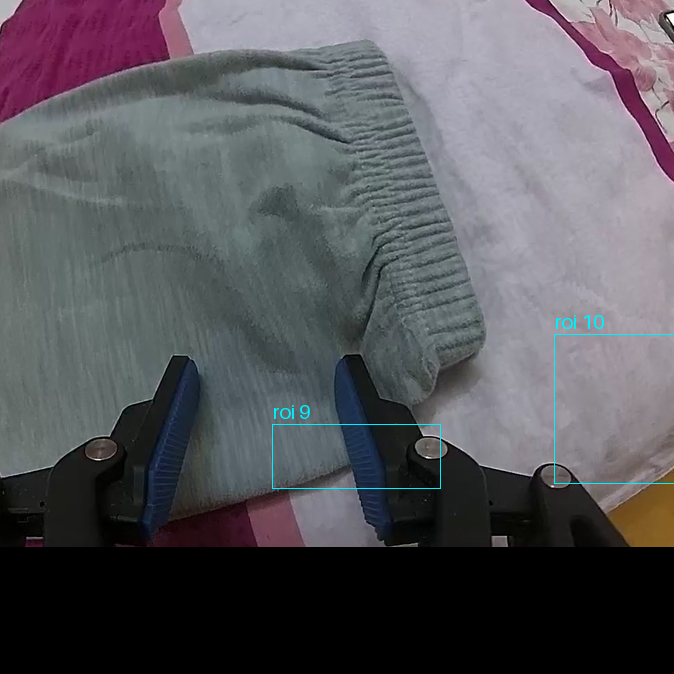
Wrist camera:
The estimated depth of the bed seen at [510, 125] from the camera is 14.7 cm.
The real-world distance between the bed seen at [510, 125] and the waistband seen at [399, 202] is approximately 6.5 cm.
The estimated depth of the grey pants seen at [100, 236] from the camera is 12.8 cm.
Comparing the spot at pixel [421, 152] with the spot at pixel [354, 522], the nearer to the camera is the spot at pixel [354, 522].
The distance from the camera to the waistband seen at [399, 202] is 12.2 cm.
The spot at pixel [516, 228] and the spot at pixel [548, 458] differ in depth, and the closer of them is the spot at pixel [548, 458].
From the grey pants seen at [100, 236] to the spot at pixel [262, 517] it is 10.3 cm.
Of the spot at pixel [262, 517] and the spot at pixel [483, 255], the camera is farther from the spot at pixel [483, 255].
